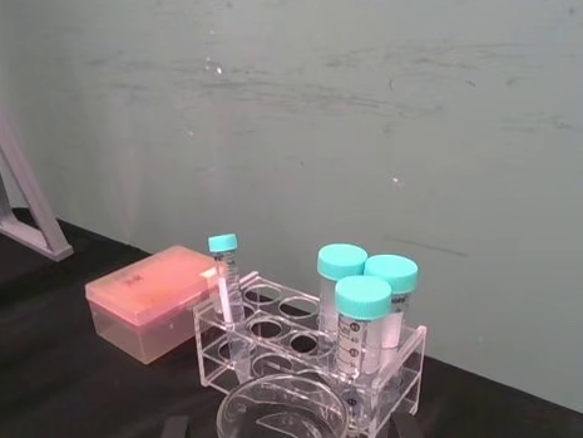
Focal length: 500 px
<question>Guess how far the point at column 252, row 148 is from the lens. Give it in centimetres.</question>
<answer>84 cm.</answer>
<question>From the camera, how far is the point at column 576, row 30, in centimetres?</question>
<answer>54 cm.</answer>
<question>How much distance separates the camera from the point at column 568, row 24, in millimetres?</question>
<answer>541 mm.</answer>
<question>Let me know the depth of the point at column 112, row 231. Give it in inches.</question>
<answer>47 in.</answer>
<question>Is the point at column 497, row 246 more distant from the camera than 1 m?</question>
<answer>No.</answer>
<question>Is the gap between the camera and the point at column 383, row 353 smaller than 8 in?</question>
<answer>No.</answer>
